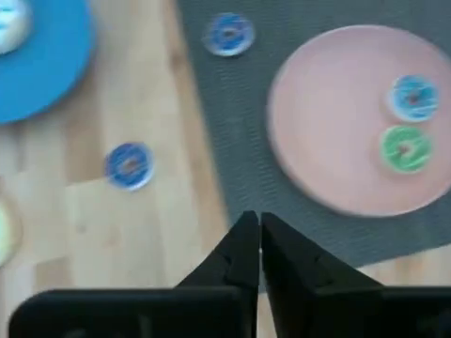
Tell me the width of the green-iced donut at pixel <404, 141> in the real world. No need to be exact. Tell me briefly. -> Close to 2 inches.
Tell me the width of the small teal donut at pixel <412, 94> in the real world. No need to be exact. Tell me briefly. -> Close to 2 inches.
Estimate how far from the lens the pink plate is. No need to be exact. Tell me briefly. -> Looks like 13 inches.
